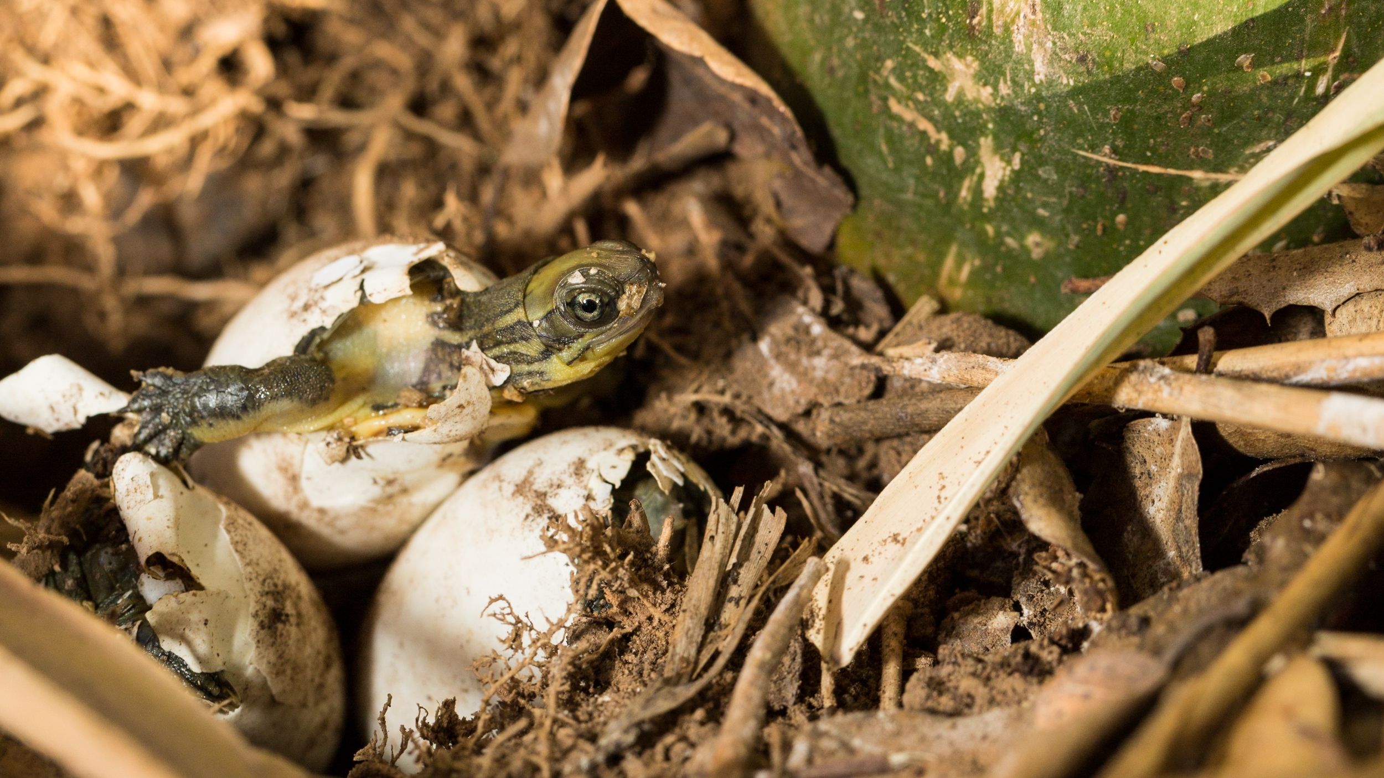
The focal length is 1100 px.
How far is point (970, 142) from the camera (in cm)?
9.2
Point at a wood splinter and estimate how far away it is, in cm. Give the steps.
Pixel: (759, 676)
Edge pixels: (720, 773), (811, 556)
Apparent span = √((811 − 720)² + (773 − 556)²) = 235 px
Physical span ≈ 1.4 cm
Depth = focal length × physical span ÷ apparent span = 1100 × 1.4 ÷ 235 = 6.6 cm
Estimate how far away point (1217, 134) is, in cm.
8.1
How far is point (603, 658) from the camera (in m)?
0.079
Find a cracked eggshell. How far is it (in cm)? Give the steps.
Pixel: (490, 565)
Edge pixels: (357, 720), (626, 429)
Apparent span = √((626 − 357)² + (720 − 429)²) = 396 px
Physical span ≈ 3.2 cm
Depth = focal length × physical span ÷ apparent span = 1100 × 3.2 ÷ 396 = 8.9 cm
